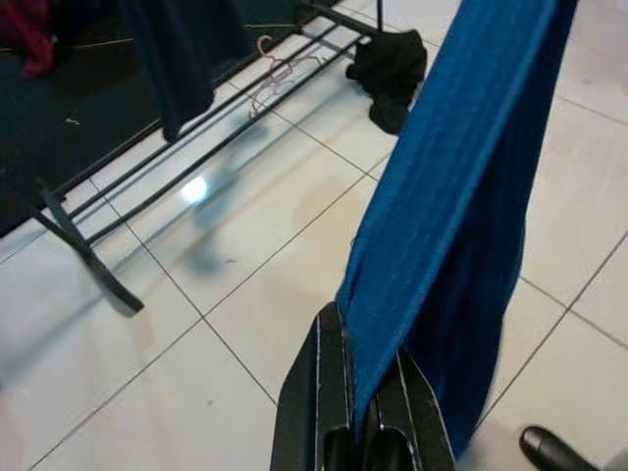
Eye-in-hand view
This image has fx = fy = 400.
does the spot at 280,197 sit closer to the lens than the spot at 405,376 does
No
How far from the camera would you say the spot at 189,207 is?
I'd estimate 1112 mm.
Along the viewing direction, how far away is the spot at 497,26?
I'd say 81 mm.
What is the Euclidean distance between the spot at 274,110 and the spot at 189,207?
It's about 414 mm.
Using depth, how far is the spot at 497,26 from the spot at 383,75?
About 1174 mm apart.
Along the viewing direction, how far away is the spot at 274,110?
About 1259 mm.
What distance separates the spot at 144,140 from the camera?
Its depth is about 1293 mm.
